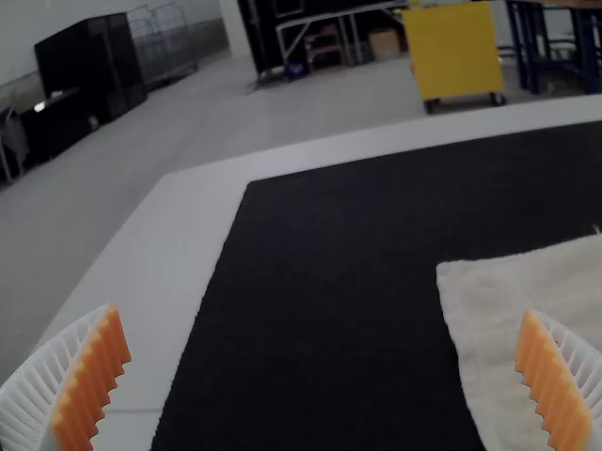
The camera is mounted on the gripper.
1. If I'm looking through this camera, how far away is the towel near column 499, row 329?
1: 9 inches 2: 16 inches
2
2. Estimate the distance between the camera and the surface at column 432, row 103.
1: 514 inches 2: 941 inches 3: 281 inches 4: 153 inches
4
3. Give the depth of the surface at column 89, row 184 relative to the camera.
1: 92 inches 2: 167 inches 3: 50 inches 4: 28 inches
2
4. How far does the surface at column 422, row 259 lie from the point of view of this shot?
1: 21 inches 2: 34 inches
1
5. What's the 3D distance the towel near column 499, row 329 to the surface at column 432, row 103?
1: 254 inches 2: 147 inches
2
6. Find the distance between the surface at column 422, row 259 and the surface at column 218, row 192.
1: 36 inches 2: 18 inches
2
